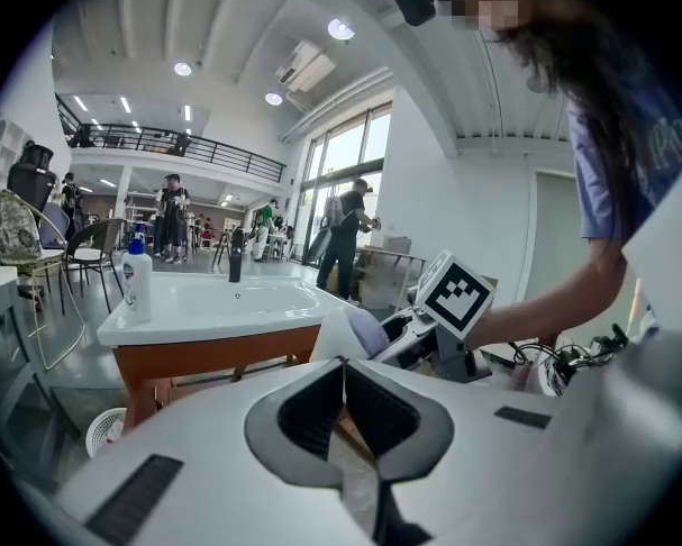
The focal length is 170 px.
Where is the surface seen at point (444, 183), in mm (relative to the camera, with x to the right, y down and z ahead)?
(1494, -1305, 2090)

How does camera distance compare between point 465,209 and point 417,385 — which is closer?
point 417,385

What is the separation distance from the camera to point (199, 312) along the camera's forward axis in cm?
40.1

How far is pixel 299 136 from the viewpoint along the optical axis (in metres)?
5.037

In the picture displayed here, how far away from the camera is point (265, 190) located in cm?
533.3

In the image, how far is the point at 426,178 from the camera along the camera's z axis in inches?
89.33

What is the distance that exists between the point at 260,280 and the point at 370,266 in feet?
6.994

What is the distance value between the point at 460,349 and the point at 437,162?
2960 mm

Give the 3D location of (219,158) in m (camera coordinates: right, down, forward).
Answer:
(-3.866, -3.663, 4.185)

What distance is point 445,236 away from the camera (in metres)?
2.124

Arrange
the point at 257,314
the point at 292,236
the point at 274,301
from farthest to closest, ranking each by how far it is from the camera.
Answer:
the point at 292,236 → the point at 274,301 → the point at 257,314

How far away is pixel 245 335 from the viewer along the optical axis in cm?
29.1

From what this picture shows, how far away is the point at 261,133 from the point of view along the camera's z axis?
4.616 meters

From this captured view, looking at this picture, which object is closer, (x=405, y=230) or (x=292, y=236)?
(x=405, y=230)

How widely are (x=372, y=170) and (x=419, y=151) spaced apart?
113.6 centimetres

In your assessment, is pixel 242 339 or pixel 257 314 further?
pixel 257 314

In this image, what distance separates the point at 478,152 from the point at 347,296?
278.9 cm

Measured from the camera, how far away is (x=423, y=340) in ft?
0.574

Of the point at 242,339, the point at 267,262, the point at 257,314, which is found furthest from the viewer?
the point at 267,262

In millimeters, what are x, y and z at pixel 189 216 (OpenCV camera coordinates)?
(-3375, -1281, 2967)

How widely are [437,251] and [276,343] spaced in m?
2.434

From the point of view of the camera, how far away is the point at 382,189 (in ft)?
9.288

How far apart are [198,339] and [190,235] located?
4529 mm
